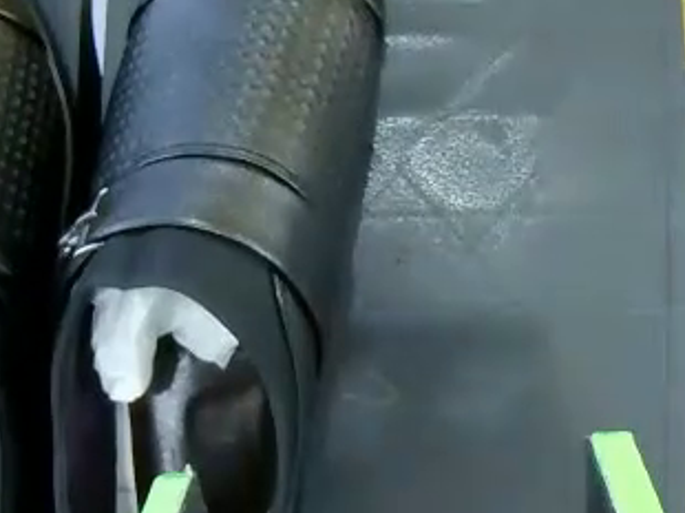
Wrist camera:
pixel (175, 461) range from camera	24.7 centimeters
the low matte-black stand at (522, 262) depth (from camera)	27.6 centimeters
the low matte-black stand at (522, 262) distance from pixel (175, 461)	13.5 centimeters
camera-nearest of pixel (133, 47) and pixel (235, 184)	pixel (235, 184)
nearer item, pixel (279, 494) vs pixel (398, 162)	pixel (279, 494)
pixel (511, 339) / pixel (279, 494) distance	11.3 centimeters
